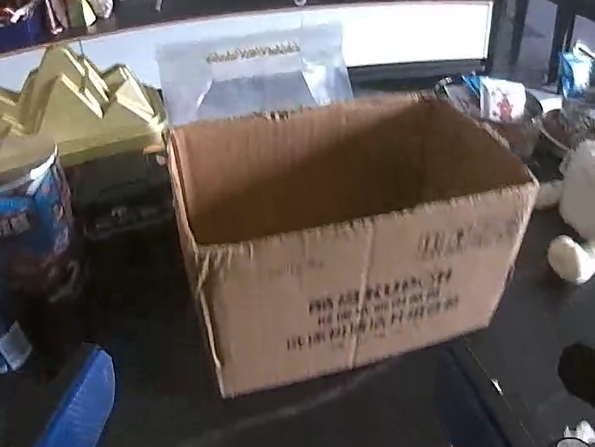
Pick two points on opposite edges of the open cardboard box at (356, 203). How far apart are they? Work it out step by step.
Real size ≈ 21.4 cm
Edges: (337, 101), (387, 358)
Size in the image = √((387 − 337)² + (358 − 101)²) = 262 px
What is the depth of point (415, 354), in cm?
38.4
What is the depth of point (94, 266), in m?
0.45
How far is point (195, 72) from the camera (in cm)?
50.7
